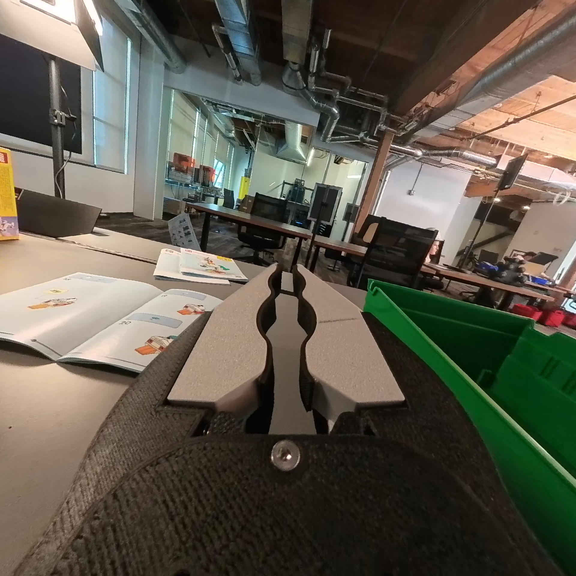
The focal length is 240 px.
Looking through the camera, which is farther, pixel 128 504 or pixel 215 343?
pixel 215 343

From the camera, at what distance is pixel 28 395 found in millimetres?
164

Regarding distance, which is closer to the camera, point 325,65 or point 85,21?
point 85,21

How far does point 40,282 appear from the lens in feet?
0.993

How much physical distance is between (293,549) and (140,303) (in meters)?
0.330

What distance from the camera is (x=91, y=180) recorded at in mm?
3809

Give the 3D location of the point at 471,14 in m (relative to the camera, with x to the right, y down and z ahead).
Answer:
(1.853, -2.755, 2.437)

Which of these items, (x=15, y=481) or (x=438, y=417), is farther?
(x=15, y=481)

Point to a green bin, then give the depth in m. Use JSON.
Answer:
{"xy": [467, 343], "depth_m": 0.306}

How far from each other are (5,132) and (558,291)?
675.9cm

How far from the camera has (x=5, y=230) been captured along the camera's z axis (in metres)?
0.394

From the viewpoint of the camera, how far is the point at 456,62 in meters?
2.762

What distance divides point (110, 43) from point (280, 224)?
4159 millimetres

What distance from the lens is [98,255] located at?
43.4 cm

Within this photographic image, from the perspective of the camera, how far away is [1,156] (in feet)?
1.202

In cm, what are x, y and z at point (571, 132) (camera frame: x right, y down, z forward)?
(505.1, -276.7, 430.7)

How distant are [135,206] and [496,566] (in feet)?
19.837

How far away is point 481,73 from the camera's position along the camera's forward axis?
268.1 centimetres
